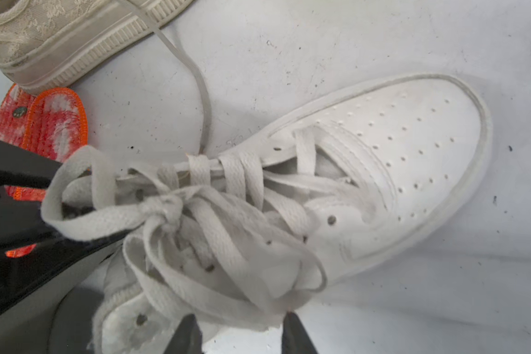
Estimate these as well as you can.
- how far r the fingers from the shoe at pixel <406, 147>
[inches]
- 4.3 in
